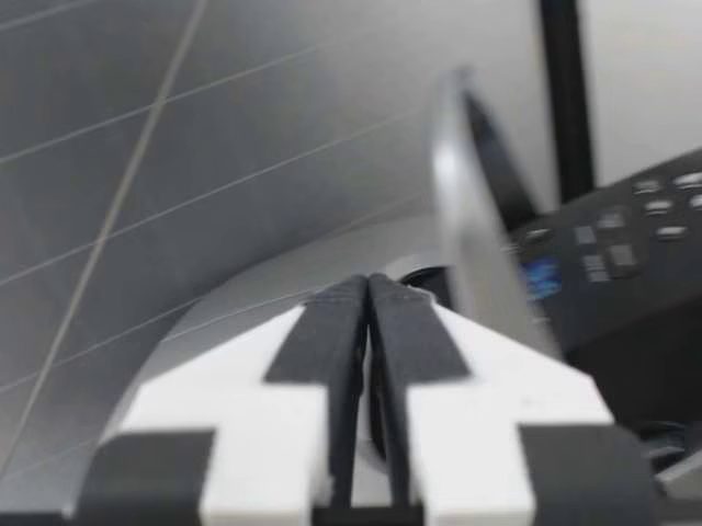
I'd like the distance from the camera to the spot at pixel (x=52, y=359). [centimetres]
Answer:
32.7
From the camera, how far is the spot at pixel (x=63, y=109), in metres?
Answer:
0.289
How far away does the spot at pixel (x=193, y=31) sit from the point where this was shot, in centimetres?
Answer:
30.5
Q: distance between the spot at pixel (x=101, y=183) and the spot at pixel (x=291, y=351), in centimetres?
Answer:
25.7
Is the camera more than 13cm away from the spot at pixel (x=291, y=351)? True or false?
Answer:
False.
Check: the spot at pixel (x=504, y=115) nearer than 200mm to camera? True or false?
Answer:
False.
